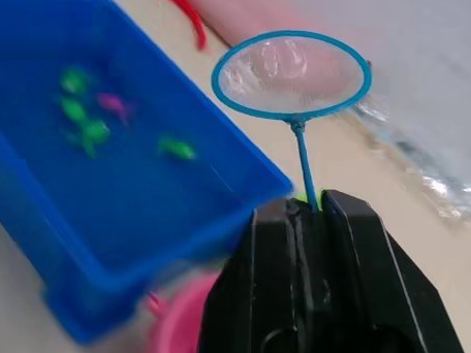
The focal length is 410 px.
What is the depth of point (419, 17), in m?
0.583
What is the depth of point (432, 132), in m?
0.616
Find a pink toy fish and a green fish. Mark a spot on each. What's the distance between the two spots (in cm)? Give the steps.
Pink toy fish: at (110, 102), depth ≈ 36.2 cm
Green fish: at (169, 146), depth ≈ 35.7 cm
Difference across the image ≈ 6.8 cm
Depth difference = 36.2 − 35.7 = 0.5 cm
Distance = √(difference across the image² + depth difference²) = √(6.8² + 0.5²) = 6.8 cm
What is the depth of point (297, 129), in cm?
18.3
